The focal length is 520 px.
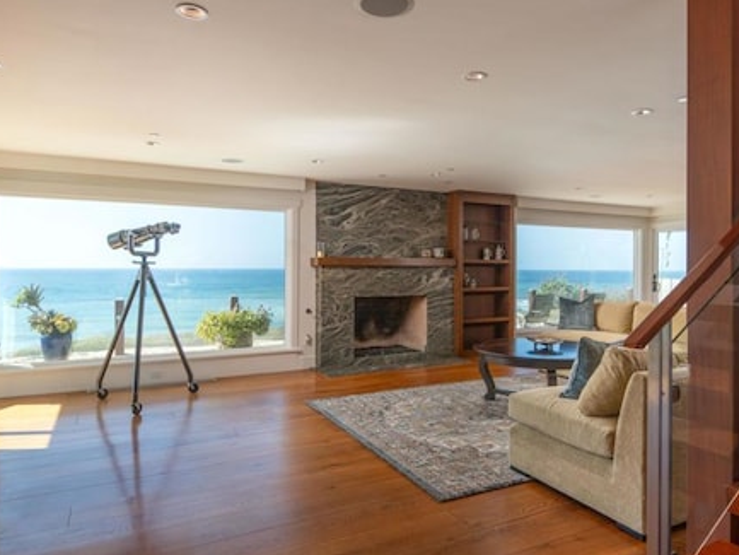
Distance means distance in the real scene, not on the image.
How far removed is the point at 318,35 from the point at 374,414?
302cm

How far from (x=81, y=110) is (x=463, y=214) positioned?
5.01 meters

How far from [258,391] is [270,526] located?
2.77 metres

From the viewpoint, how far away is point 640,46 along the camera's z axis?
2.44 meters

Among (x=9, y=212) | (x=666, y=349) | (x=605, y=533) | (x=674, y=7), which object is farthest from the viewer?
(x=9, y=212)

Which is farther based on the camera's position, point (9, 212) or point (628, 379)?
point (9, 212)

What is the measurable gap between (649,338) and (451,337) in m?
5.72

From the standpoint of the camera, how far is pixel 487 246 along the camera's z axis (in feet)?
25.3

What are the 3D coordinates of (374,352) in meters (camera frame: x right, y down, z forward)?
(0.09, 1.04, 7.24)

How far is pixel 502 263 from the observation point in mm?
7643

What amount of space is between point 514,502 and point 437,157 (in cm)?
331

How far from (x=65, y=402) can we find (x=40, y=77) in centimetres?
313

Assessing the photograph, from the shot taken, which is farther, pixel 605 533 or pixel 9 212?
pixel 9 212

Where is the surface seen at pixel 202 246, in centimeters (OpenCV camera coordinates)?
(-198, -37, 630)

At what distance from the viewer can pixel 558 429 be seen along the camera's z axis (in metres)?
2.74

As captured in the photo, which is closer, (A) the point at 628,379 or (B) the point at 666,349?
(B) the point at 666,349

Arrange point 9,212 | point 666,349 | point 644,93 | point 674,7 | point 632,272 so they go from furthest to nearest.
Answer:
1. point 632,272
2. point 9,212
3. point 644,93
4. point 674,7
5. point 666,349

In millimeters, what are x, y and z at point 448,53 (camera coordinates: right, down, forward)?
(404, -1133, 2572)

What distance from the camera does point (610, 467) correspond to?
250 centimetres

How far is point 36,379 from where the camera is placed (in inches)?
207

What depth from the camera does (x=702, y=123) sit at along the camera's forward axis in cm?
176

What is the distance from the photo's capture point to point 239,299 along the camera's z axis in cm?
642

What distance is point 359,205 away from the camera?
22.2 ft
